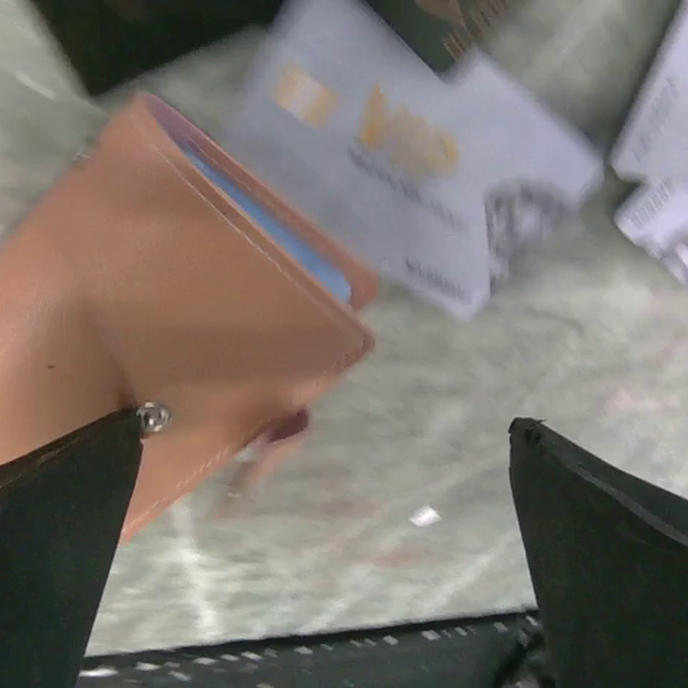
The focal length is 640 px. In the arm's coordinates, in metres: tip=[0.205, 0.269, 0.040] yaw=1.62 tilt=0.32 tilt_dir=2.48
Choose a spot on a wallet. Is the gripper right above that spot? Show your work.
Wallet: at (166, 296)
Where the gripper would land: (298, 350)
Offset right in the image ≈ -0.029 m
Offset up in the image ≈ 0.034 m
Image right, in the arm's axes = (cos(yaw), sin(yaw)) = (cos(1.62), sin(1.62)) = (-0.049, 0.999)
Image up, in the arm's axes = (-sin(yaw), cos(yaw)) = (-0.999, -0.049)
Move = offset right · image right + offset up · image up = -0.029 · (-0.049, 0.999) + 0.034 · (-0.999, -0.049) = (-0.033, -0.031) m
New position = tip + move = (0.205, 0.269) + (-0.033, -0.031) = (0.172, 0.238) m
Distance to move = √((-0.033)² + (-0.031)²) = 0.045 m
Lined up (within 0.02 m)? 0.045 ≥ 0.02, so no
